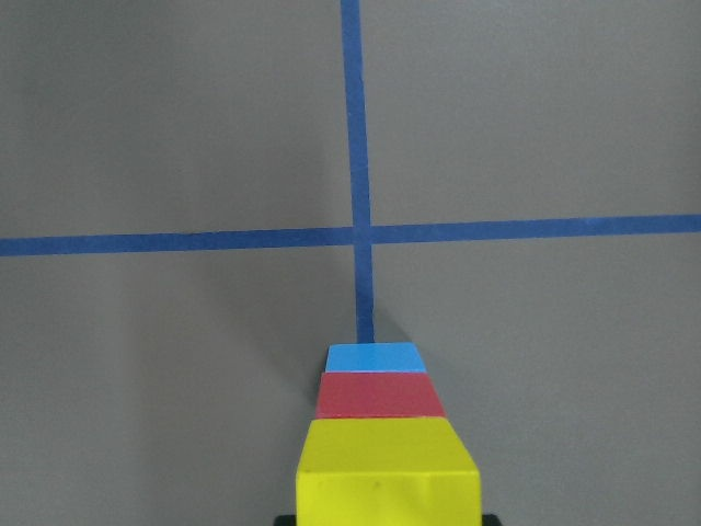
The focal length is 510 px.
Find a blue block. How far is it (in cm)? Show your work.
Location: (376, 357)
Edges: (328, 357), (420, 357)
Apparent span = 420 - 328 = 92 px
Real span ≈ 4.7 cm
Distance = focal length · real span / apparent span = 510 · 4.7 / 92 = 26.1 cm
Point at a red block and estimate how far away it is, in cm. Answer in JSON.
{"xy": [380, 395], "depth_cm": 21.2}
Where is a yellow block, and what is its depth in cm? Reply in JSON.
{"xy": [387, 473], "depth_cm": 13.7}
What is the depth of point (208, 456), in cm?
29.7
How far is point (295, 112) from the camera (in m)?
0.275
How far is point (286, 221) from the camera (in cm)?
28.2
